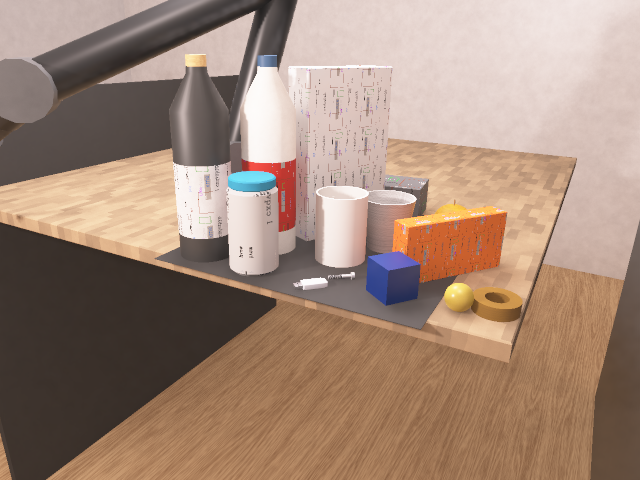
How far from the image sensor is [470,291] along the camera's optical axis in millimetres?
672

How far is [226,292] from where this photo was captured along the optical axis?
6.953 feet

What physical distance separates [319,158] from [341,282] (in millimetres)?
235

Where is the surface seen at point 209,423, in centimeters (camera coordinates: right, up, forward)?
(-37.1, -61.5, 172.8)

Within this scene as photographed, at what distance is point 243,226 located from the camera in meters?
0.74

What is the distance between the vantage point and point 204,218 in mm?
795

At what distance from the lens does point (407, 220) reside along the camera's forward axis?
29.43 inches

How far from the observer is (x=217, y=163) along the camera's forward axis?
77.6 cm

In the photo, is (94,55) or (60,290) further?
(60,290)

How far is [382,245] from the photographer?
865 mm

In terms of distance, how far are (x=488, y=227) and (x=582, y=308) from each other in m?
2.07

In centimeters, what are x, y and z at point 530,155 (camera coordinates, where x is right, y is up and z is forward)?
(69.4, 27.9, 169.9)

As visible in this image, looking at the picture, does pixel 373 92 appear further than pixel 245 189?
Yes

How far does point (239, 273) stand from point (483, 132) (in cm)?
258.0

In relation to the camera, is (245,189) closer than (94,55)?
Yes

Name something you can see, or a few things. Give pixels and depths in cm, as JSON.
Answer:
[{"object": "box", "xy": [452, 241], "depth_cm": 76.5}]

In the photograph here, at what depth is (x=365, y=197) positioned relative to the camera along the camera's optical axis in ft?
2.60

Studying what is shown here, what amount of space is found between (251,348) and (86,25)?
3101mm
